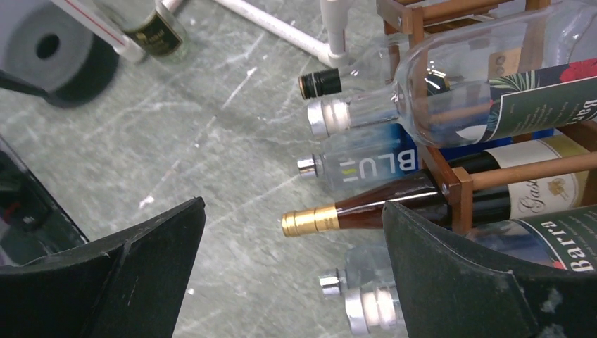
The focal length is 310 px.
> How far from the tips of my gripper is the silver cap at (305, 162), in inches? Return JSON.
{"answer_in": 10.4}
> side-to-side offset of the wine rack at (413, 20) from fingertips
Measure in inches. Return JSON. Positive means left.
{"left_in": -4.0}
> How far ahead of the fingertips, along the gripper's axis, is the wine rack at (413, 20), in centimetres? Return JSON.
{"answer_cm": 18.9}
